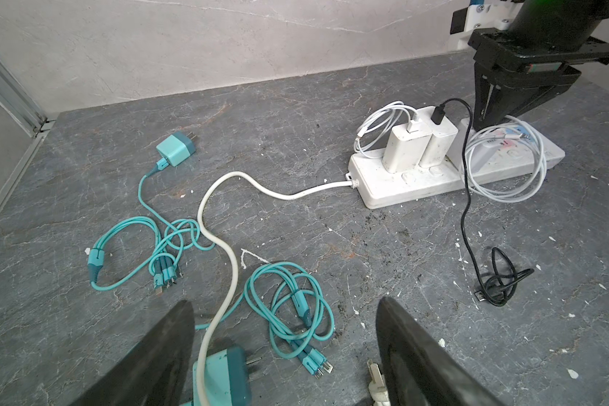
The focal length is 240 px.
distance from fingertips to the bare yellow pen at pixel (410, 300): not in frame
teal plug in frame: yes
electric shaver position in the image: not in frame
